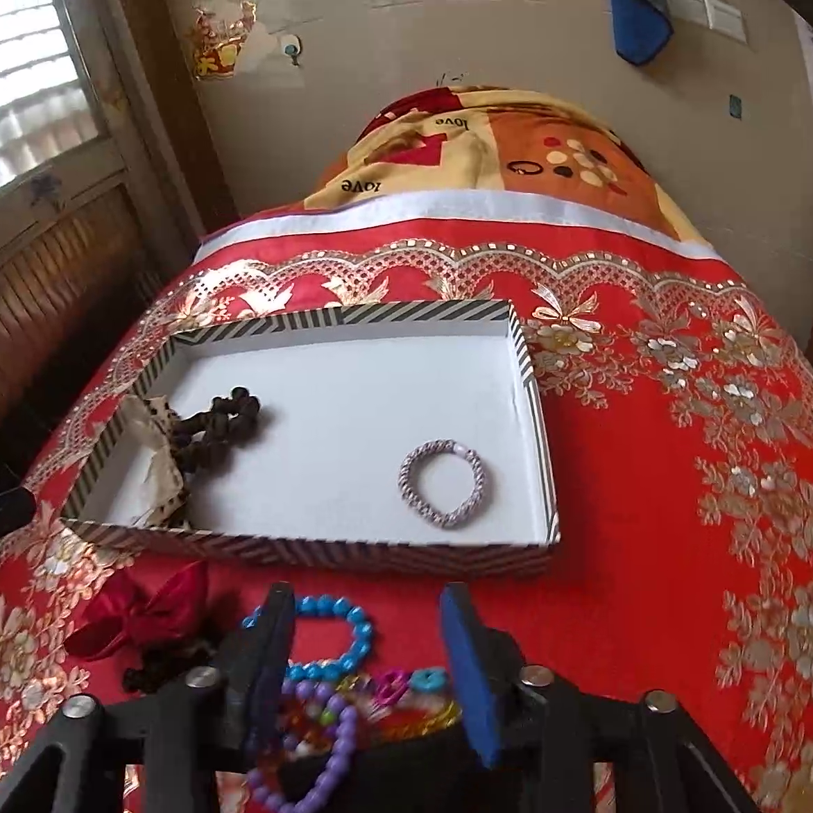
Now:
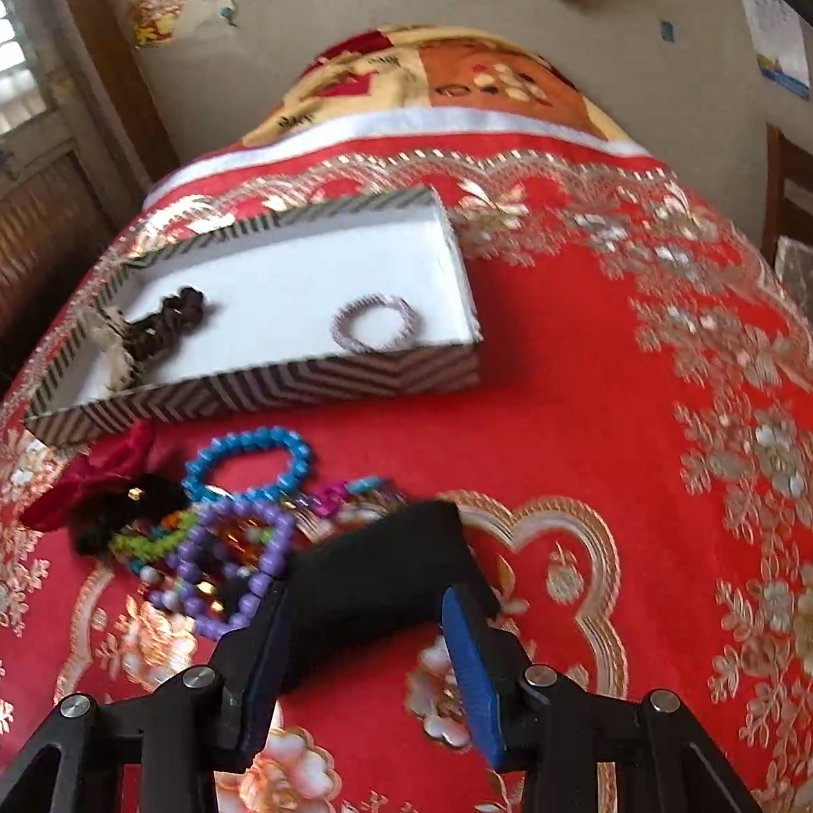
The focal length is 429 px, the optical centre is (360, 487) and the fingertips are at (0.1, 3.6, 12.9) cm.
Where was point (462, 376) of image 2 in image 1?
[533, 566]
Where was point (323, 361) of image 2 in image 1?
[394, 546]
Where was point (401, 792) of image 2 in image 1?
out of view
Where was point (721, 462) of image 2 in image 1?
[754, 652]
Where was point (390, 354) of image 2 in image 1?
[464, 548]
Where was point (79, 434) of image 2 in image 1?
[122, 544]
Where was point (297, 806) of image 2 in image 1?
out of view
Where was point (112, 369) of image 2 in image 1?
[157, 483]
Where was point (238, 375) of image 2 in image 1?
[301, 542]
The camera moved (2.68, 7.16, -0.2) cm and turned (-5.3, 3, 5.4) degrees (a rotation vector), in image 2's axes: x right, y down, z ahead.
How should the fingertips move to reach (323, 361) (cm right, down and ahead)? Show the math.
In image 1: (394, 546)
Lens distortion: small
Corrected for the turn = (394, 546) rotated by (5.3, -3, -5.4) degrees = (375, 504)
Parallax in y = 504 − 361 = 143 px
Pixels from centre = 504 − 487 = 17 px
Depth = (focal length × move down − pixels from centre × move ahead) ÷ parallax = (429 × 7.16 − 17 × (-0.2)) ÷ 143 = (3071.64 − (-3.4)) ÷ 143 = 3075.04 ÷ 143 = 21.5 cm
Right of the camera ≈ -1.9 cm
Down from the camera ≈ -6.5 cm
Offset = (right, down, depth) − fingertips = (-1.9, -6.5, 21.5) − (0.1, 3.6, 12.9) = (-2.0, -10.1, 8.6) cm
Between the fingers? no
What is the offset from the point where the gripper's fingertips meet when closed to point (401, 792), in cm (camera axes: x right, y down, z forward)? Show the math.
In image 1: out of view, so can't triangulate
Estimated depth ≈ 13.6 cm
Right of the camera ≈ 1.6 cm
Down from the camera ≈ 11.9 cm
Offset = (right, down, depth) − fingertips = (1.6, 11.9, 13.6) − (0.1, 3.6, 12.9) = (1.5, 8.3, 0.7) cm
Between the fingers? no
